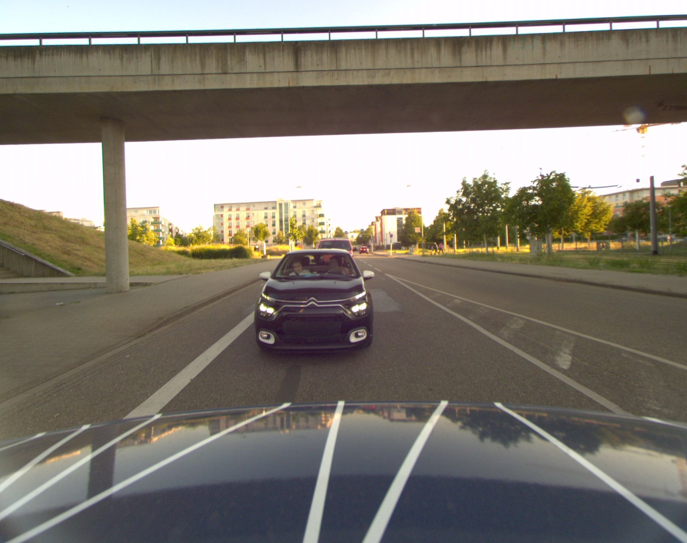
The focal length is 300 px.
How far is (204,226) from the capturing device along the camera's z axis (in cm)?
7061

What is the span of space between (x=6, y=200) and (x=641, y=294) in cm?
3430

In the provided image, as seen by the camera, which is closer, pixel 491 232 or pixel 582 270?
pixel 582 270

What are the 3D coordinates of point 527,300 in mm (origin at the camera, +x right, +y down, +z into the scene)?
(5243, 791, 8809)

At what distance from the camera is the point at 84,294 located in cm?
1064

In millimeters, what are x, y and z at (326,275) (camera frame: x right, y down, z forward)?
(-372, 74, 6945)

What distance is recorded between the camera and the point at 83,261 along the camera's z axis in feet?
55.8

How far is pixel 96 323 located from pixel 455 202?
2819cm

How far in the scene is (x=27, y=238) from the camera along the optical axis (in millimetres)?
16542

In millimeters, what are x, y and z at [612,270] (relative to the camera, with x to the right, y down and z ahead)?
(12437, -77, 14162)

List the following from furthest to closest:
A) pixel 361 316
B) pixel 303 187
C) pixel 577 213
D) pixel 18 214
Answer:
pixel 577 213, pixel 303 187, pixel 18 214, pixel 361 316

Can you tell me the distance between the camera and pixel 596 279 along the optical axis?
40.4ft

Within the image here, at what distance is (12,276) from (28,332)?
12.4 metres

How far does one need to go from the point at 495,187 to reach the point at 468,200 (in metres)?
3.27

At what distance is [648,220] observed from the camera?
91.1 ft

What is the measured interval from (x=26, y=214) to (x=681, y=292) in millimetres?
33322

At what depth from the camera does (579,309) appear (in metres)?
7.49

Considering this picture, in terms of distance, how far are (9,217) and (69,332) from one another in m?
19.9

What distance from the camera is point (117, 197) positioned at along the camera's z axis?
9495mm

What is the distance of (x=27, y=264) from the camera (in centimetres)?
1432

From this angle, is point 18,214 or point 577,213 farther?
point 577,213

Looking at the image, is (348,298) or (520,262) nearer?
(348,298)

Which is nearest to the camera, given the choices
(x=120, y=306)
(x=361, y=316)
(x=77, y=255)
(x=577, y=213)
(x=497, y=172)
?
(x=361, y=316)
